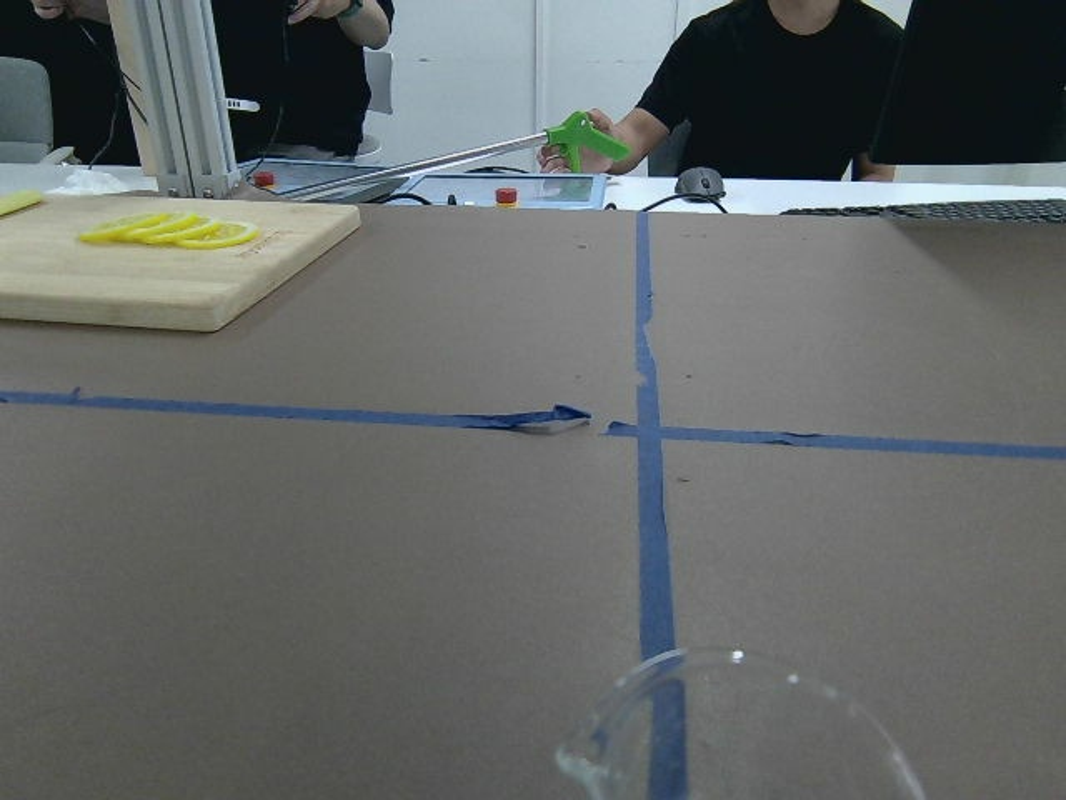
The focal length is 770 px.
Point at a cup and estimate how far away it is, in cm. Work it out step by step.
Location: (702, 724)
Opposite edges: (582, 724), (878, 724)
Span in pixels = 878 − 582 = 296 px
True span ≈ 7.6 cm
Depth = focal length × true span ÷ span in pixels = 770 × 7.6 ÷ 296 = 19.8 cm
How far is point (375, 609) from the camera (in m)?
0.235
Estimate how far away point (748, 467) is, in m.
0.310
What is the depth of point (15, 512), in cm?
27.9
